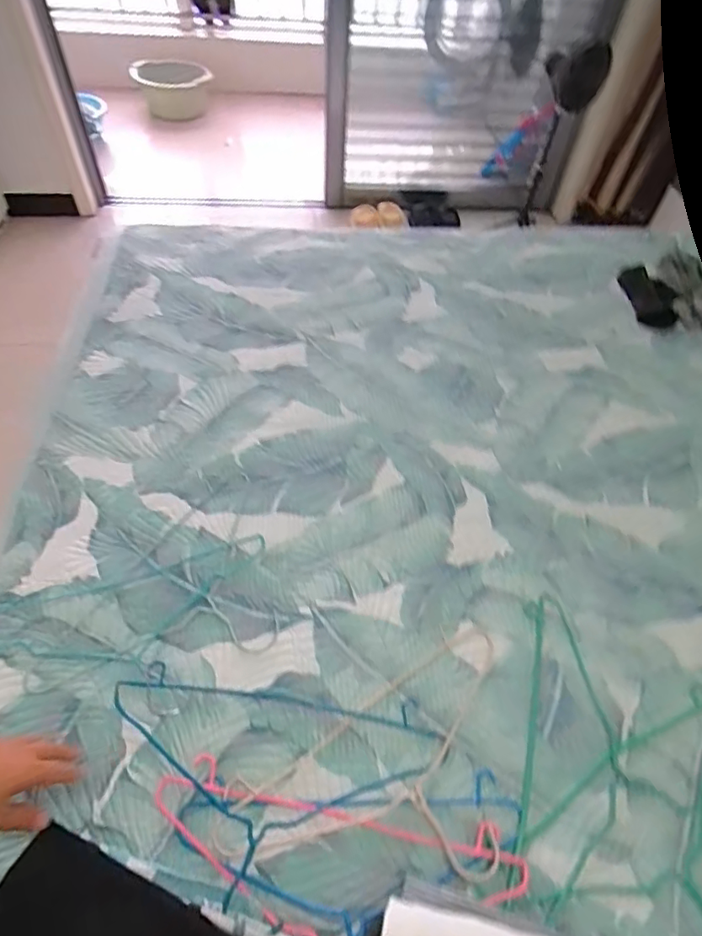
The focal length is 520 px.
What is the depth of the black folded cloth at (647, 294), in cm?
117.4
